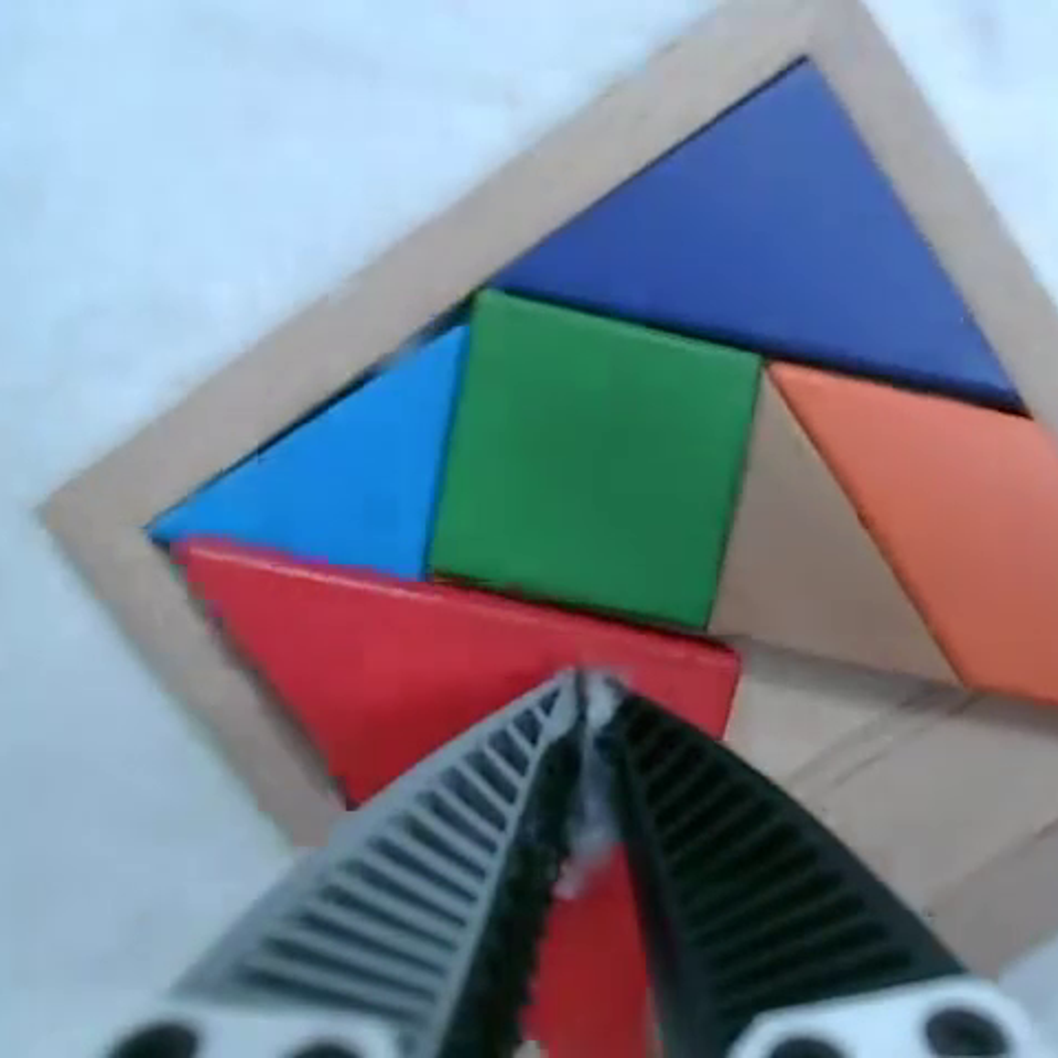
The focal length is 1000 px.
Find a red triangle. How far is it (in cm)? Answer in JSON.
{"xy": [415, 664], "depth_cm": 12.1}
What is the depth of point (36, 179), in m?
0.107
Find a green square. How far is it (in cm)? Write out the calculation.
Position in the image: (596, 463)
Edges: (450, 431), (739, 493)
Apparent span = √((739 - 450)² + (493 - 431)²) = 296 px
Actual span ≈ 3.4 cm
Distance from the camera = focal length · actual span / apparent span = 1000 · 3.4 / 296 = 11.5 cm
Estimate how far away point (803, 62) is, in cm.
10.7
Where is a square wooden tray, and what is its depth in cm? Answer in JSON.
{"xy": [1037, 386], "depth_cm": 11.5}
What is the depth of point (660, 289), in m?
0.112
